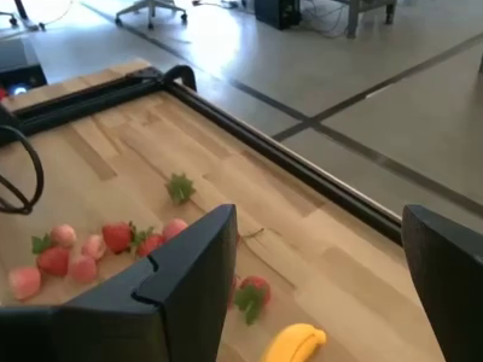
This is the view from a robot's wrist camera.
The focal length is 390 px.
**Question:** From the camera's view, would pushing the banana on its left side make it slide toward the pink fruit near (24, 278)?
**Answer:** No

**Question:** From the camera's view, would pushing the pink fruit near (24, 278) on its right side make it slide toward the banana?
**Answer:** No

